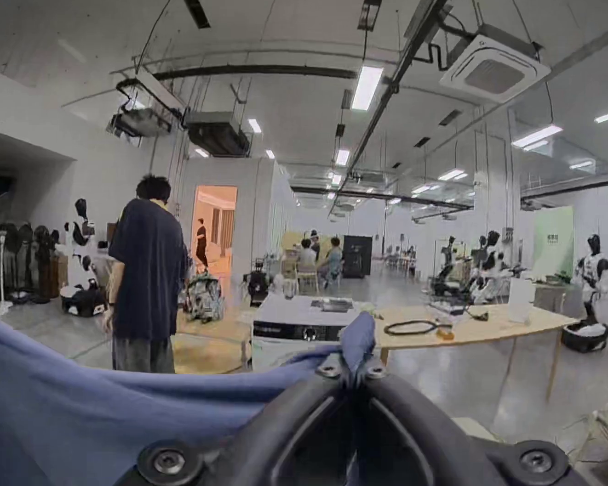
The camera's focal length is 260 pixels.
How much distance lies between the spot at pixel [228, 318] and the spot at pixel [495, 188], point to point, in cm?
649.7 cm

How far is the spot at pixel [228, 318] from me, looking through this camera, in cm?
153.9 cm

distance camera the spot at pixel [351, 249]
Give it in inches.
271.2 in

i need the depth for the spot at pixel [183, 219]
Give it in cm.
619.0 cm

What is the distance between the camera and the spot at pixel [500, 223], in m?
5.070 m

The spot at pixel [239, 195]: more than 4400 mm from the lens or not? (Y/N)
Y

